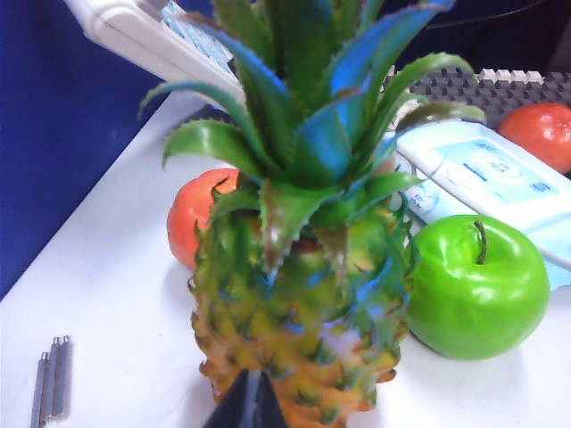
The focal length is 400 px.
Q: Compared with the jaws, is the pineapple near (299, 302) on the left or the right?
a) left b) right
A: b
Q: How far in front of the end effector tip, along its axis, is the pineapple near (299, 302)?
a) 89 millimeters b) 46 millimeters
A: b
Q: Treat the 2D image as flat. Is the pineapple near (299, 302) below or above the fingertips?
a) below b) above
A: b
